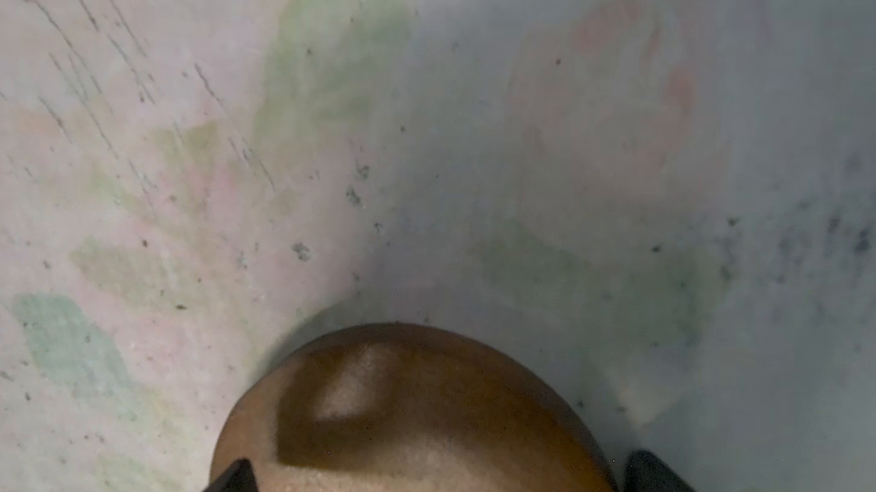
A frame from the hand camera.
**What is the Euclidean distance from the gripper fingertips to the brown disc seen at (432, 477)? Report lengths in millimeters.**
3 millimeters

